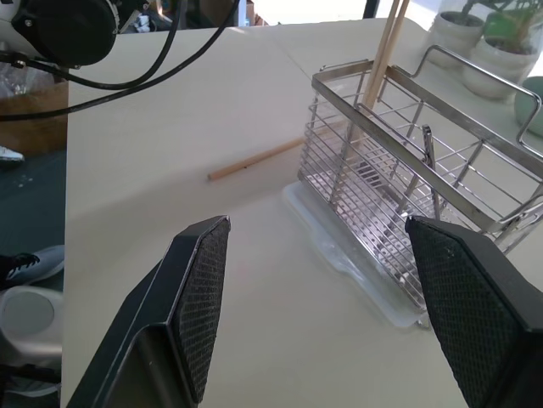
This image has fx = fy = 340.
Along the camera's viewing axis, pixel (170, 182) is 15 inches out.
The distance from the camera to pixel (297, 188) is 16 inches.
The camera is separated from pixel (193, 319) by 3 inches.
The range from the camera to pixel (360, 307) is 12 inches.
The distance of pixel (297, 188) from pixel (193, 319) is about 13 inches.
Given pixel (203, 349) and pixel (476, 31), the farther one from the lens is pixel (476, 31).
The depth of pixel (484, 237) is 3 inches.
